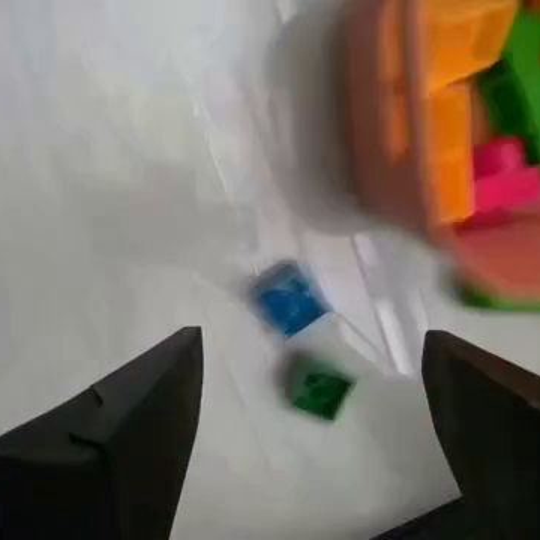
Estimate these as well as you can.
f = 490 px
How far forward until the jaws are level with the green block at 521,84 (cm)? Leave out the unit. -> 19.7
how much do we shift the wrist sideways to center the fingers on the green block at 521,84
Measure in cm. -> 12.9 to the right
